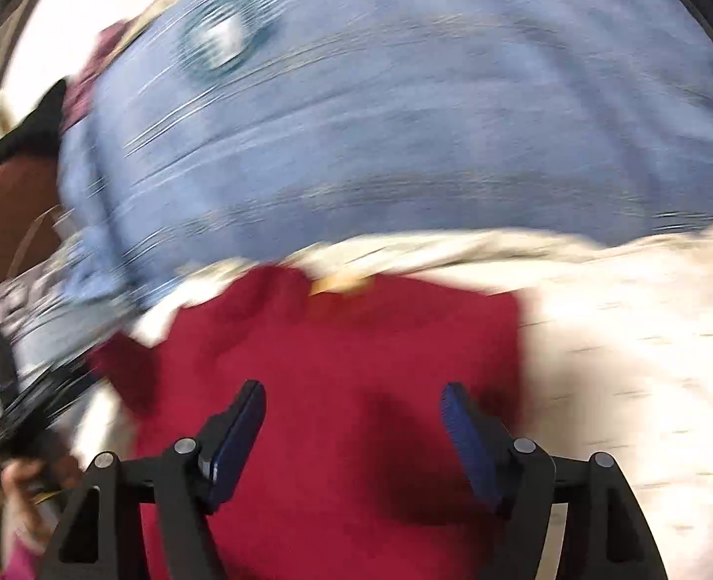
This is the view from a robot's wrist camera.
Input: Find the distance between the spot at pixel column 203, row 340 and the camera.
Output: about 27.8 centimetres
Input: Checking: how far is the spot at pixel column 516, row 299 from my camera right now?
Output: about 21.4 centimetres
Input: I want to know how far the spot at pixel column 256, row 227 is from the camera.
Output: about 34.3 centimetres
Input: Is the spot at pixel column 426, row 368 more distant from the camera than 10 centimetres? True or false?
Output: true
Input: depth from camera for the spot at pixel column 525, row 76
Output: about 18.4 centimetres
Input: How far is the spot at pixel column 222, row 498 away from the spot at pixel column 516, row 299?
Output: about 22.6 centimetres
